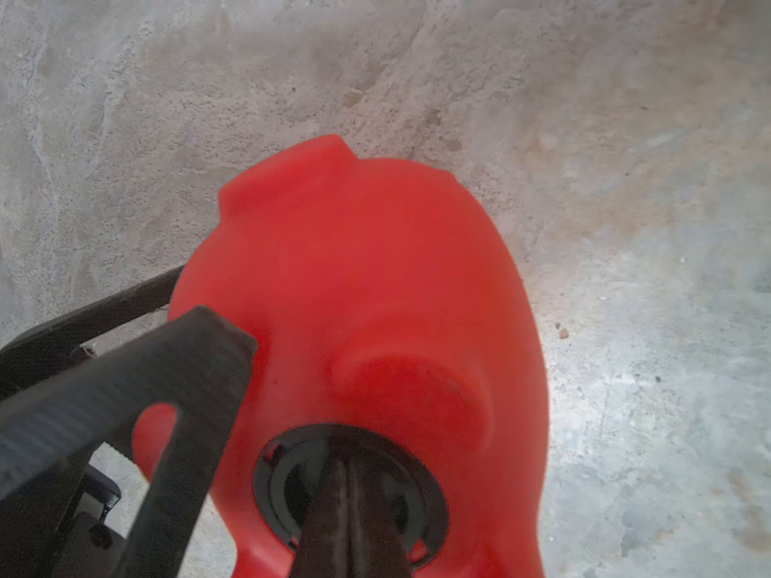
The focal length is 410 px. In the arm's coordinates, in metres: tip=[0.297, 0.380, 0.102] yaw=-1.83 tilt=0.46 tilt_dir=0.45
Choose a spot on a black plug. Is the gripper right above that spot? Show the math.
Black plug: pixel (280, 481)
Spot straight below the gripper: (413, 333)
Error right in the image ≈ -0.012 m
Error up in the image ≈ 0.002 m
Image right, in the arm's axes = (cos(yaw), sin(yaw)) = (cos(-1.83), sin(-1.83)) = (-0.256, -0.967)
Image up, in the arm's axes = (-sin(yaw), cos(yaw)) = (0.967, -0.256)
Move = error right × image right + error up × image up = -0.012 × (-0.256, -0.967) + 0.002 × (0.967, -0.256) = (0.005, 0.011) m
Goal = tip + move = (0.297, 0.380) + (0.005, 0.011) = (0.302, 0.391) m
Length of the move = √(0.005² + 0.011²) = 0.012 m
Lined up (within 0.02 m)? 0.012 < 0.02, so yes
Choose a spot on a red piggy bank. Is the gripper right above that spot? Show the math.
Red piggy bank: pixel (369, 291)
Spot straight below the gripper: (413, 333)
Error right in the image ≈ 0.007 m (measured in the arm's xy plane; from this camera angle, the point appears left of the landing spot)
Error up in the image ≈ 0.041 m
Image right, in the arm's axes = (cos(yaw), sin(yaw)) = (cos(-1.83), sin(-1.83)) = (-0.256, -0.967)
Image up, in the arm's axes = (-sin(yaw), cos(yaw)) = (0.967, -0.256)
Move = error right × image right + error up × image up = 0.007 × (-0.256, -0.967) + 0.041 × (0.967, -0.256) = (0.038, -0.017) m
Goal = tip + move = (0.297, 0.380) + (0.038, -0.017) = (0.335, 0.363) m
Length of the move = √(0.038² + (-0.017)²) = 0.042 m
Lined up (within 0.02 m)? 0.042 ≥ 0.02, so no
